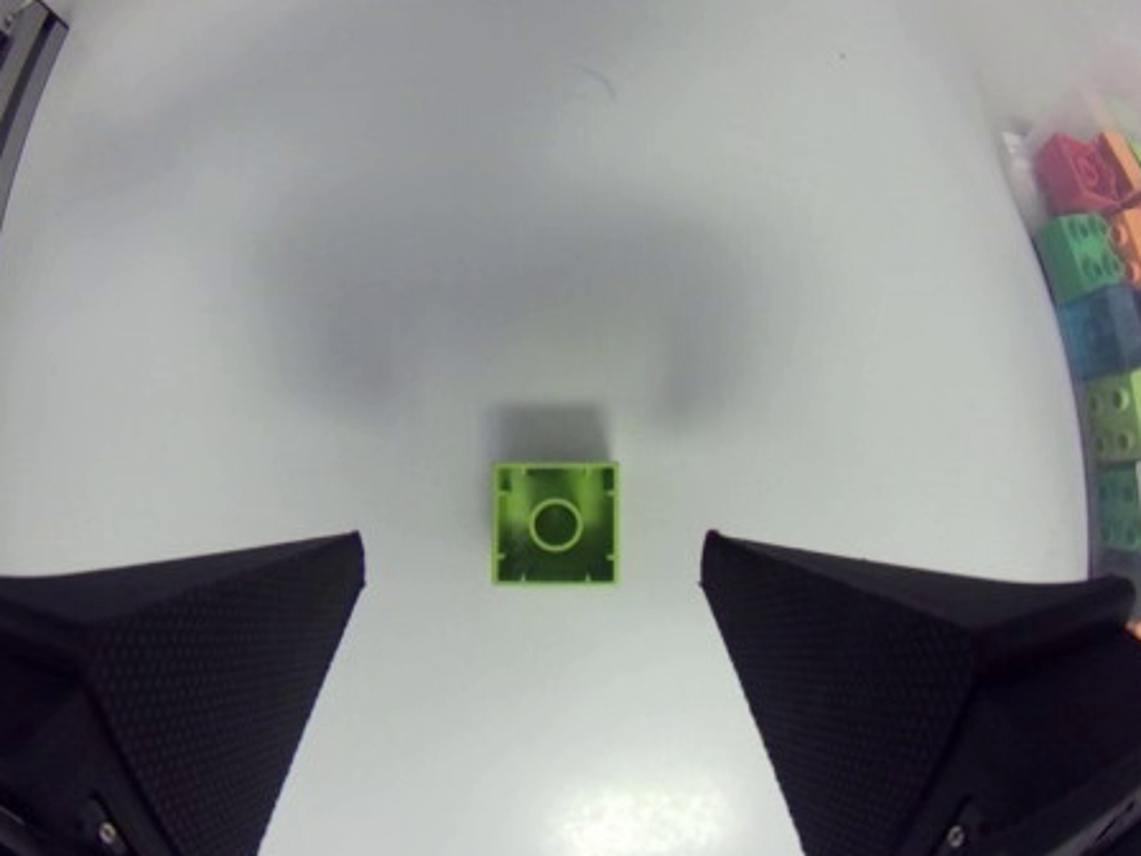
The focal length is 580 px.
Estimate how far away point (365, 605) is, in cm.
16.2
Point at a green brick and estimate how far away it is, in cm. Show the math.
Position in the image: (553, 495)
Edge pixels: (495, 522), (615, 522)
Apparent size = 615 - 495 = 120 px
Real size ≈ 3.1 cm
Depth = focal length * real size / apparent size = 580 * 3.1 / 120 = 15.0 cm
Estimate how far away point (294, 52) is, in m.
0.20
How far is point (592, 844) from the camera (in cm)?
14.6
